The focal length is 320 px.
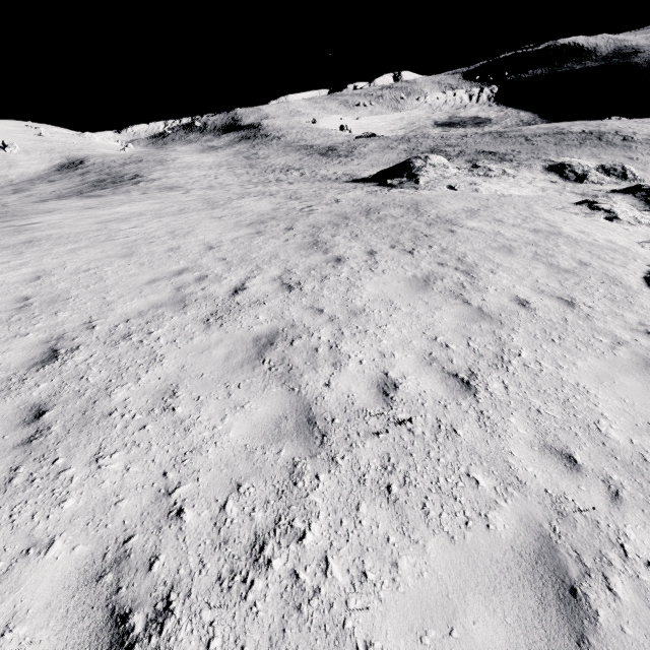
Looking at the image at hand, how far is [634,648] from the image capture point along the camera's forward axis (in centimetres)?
219

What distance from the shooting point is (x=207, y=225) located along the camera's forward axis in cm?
1261

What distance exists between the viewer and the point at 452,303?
6469mm

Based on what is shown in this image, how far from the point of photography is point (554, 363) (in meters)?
4.90

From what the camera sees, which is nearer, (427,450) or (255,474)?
(255,474)

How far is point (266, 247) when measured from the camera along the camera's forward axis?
9.89 meters

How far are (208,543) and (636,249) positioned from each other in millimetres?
15291

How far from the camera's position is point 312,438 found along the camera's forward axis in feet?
11.6

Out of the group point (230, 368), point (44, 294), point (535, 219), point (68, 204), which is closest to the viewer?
point (230, 368)

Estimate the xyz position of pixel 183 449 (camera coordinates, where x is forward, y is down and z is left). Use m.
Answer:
(3.37, 1.29, 1.47)

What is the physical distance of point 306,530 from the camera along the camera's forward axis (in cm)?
274

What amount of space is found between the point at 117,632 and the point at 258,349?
128 inches

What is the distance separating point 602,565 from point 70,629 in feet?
12.9

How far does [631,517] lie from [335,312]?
4484 mm

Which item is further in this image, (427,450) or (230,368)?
(230,368)

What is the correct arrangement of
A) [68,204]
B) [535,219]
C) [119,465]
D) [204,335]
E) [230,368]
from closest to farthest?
[119,465] → [230,368] → [204,335] → [535,219] → [68,204]

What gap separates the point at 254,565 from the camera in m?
2.51

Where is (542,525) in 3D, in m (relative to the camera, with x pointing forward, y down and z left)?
(2.85, 1.76, -1.91)

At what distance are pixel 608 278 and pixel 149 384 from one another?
34.0 feet

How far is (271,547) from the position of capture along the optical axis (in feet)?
8.59

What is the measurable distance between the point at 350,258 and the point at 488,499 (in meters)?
6.83

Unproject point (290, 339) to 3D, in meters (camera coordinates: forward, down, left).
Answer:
(5.18, 0.23, 0.54)

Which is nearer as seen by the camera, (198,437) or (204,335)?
(198,437)
